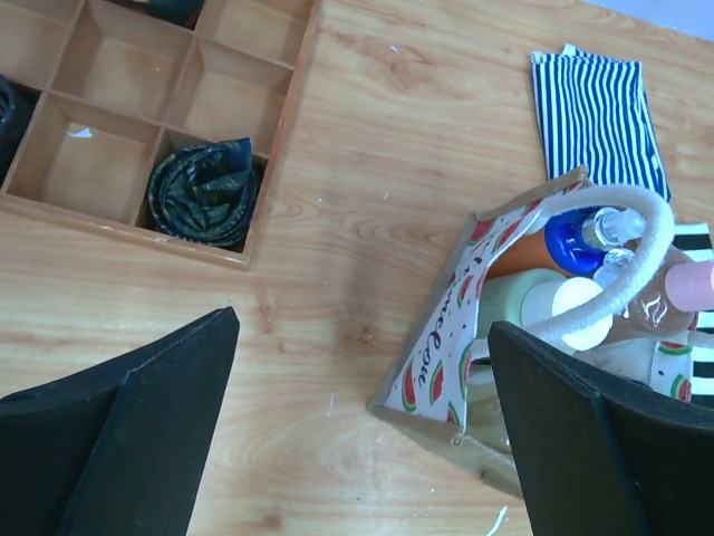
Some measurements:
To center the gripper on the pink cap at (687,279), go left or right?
Right
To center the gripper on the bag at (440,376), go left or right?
Right
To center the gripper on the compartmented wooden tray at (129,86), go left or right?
Left
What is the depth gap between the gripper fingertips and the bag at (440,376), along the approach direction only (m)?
Around 0.054 meters
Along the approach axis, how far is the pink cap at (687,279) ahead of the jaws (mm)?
Around 89 millimeters
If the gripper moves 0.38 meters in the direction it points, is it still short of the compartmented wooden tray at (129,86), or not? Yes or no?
No
